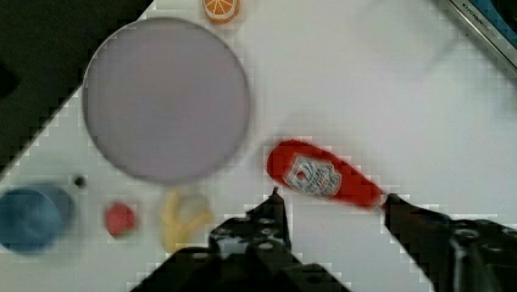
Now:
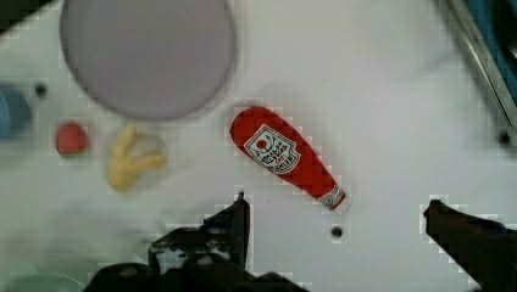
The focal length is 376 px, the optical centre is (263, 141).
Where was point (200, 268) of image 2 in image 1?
on the gripper
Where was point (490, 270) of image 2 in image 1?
on the gripper
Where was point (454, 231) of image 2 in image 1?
on the gripper
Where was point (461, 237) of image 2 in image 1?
on the gripper
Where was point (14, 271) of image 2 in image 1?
out of view
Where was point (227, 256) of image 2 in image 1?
on the gripper
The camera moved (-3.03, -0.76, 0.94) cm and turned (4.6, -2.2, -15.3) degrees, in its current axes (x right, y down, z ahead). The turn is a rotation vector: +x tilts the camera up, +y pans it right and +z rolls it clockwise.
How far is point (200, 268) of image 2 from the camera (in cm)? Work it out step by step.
In image 1: it moves with the camera, so can't triangulate
Depth by eye ≈ 9.9 cm
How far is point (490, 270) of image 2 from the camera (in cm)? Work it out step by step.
In image 1: it moves with the camera, so can't triangulate
Depth by eye ≈ 12.5 cm
